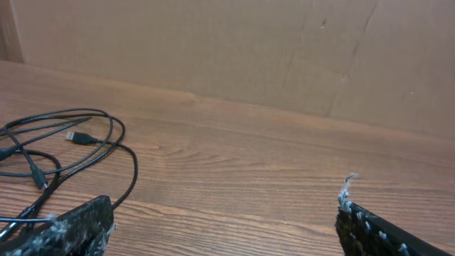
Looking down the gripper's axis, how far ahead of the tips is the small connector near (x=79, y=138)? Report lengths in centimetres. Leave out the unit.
25
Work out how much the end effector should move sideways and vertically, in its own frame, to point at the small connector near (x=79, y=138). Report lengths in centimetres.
left by 23 / down by 10
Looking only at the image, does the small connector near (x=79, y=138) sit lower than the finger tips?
no
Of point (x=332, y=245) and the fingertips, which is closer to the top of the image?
the fingertips
